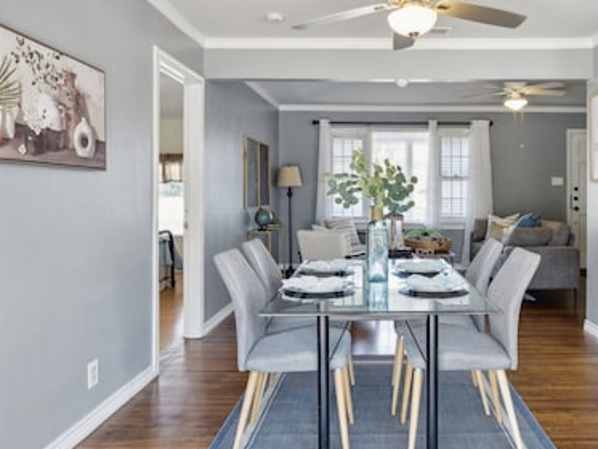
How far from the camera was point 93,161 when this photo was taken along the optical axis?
2.78m

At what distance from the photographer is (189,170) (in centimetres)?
445

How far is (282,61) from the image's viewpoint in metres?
4.37

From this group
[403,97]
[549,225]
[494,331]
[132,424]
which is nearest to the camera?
[494,331]

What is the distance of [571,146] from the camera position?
287 inches

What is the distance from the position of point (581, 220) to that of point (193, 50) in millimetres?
5863

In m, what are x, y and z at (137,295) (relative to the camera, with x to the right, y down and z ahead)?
(-0.94, 0.42, 3.36)

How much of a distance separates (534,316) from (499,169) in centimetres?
326

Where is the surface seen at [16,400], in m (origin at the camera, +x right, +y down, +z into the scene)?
(-1.07, 0.67, 2.28)

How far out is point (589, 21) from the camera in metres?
3.56

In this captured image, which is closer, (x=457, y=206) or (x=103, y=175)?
(x=103, y=175)

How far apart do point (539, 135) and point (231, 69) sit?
16.4ft

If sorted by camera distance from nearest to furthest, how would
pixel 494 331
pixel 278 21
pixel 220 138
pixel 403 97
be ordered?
pixel 494 331, pixel 278 21, pixel 220 138, pixel 403 97

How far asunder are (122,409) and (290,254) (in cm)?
493

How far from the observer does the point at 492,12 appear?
8.26ft

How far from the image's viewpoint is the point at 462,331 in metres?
2.54

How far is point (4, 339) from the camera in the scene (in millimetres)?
2190

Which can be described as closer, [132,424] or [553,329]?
[132,424]

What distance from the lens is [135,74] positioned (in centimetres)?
328

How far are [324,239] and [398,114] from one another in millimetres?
3491

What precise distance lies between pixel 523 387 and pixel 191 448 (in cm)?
190

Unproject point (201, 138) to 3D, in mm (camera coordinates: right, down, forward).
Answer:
(-764, -696, 4426)

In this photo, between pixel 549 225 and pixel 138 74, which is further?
pixel 549 225
